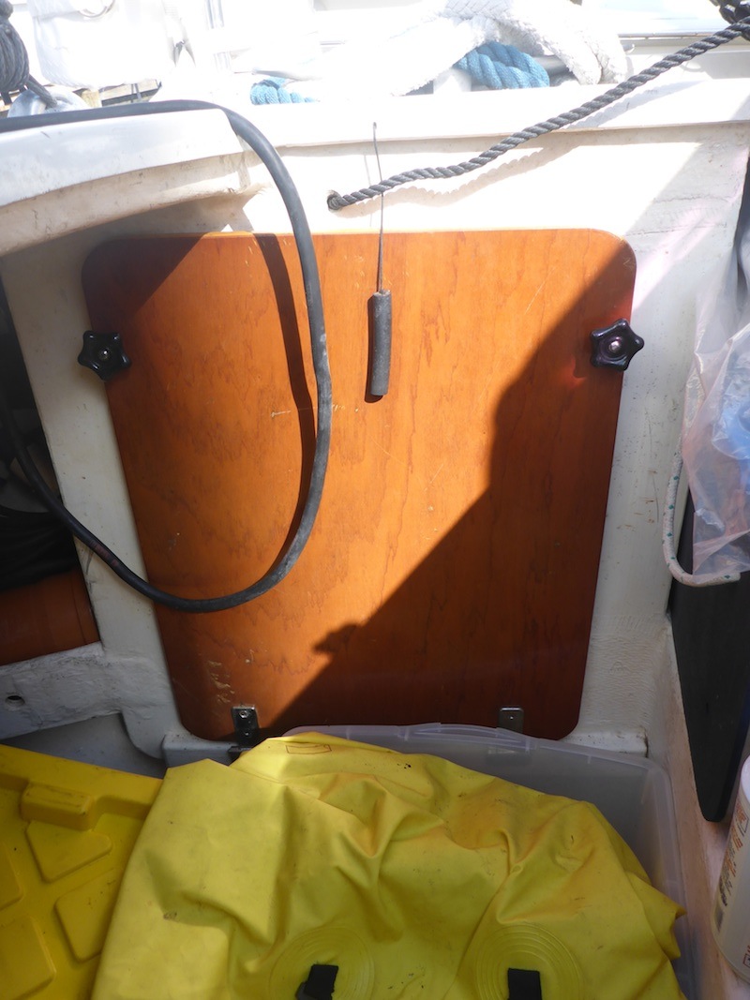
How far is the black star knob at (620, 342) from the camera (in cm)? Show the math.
Endpoints: (590, 345), (644, 345)
Physical size: about 4.6 cm
Apparent size = 644 - 590 = 54 px
Focal length: about 810 px
Depth = focal length * physical size / apparent size = 810 * 4.6 / 54 = 69.0 cm
